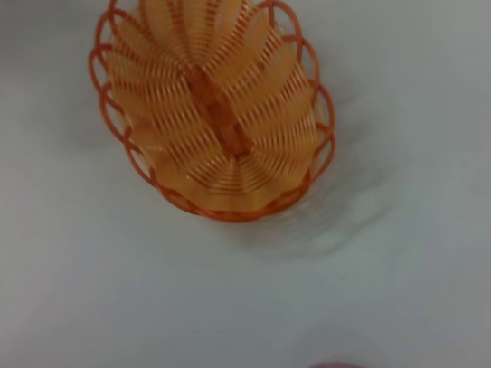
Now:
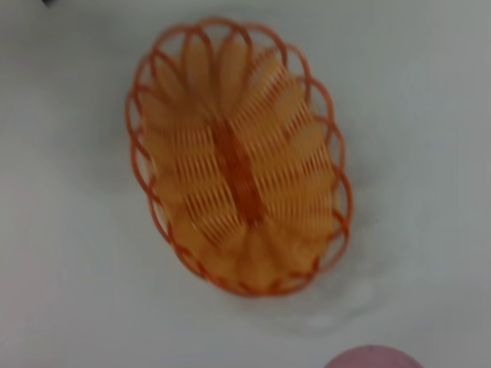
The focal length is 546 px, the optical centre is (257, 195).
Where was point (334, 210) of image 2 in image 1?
[317, 123]
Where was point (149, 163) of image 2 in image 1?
[122, 115]
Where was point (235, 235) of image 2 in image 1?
[225, 173]
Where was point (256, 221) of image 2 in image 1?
[243, 155]
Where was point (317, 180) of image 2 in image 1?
[297, 100]
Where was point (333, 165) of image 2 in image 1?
[309, 80]
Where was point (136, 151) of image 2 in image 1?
[107, 105]
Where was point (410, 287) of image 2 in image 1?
[417, 192]
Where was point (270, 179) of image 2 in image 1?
[252, 113]
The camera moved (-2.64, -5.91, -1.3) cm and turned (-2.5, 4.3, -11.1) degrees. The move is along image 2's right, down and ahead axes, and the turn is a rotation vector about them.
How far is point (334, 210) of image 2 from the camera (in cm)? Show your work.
Match in image 1: (317, 123)
Lens distortion: small
Corrected for the turn = (317, 123) rotated by (2.5, -4.3, 11.1) degrees = (291, 108)
Parallax in y = 108 − 210 = -102 px
Pixels from centre = 108 − 195 = -87 px
Depth = (focal length × move down − pixels from centre × move ahead) / parallax = (546 × (-5.91) − (-87) × (-1.3)) / (-102) = (-3226.86 − 113.1) / (-102) = -3339.96 / (-102) = 32.7 cm
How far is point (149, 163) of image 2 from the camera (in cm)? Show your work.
Match in image 1: (122, 115)
Lens distortion: small
Corrected for the turn = (122, 115) rotated by (2.5, -4.3, 11.1) degrees = (97, 59)
Parallax in y = 59 − 163 = -104 px
Pixels from centre = 59 − 195 = -136 px
Depth = (focal length × move down − pixels from centre × move ahead) / parallax = (546 × (-5.91) − (-136) × (-1.3)) / (-104) = (-3226.86 − 176.8) / (-104) = -3403.66 / (-104) = 32.7 cm
